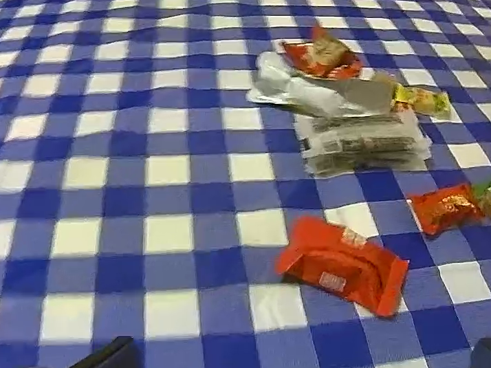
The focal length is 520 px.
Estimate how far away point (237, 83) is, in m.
0.41
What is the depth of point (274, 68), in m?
0.38
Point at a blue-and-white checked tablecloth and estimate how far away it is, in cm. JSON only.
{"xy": [46, 168], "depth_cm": 31.1}
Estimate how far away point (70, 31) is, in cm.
44.1
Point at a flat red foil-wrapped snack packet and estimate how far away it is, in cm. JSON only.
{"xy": [342, 265], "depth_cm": 26.4}
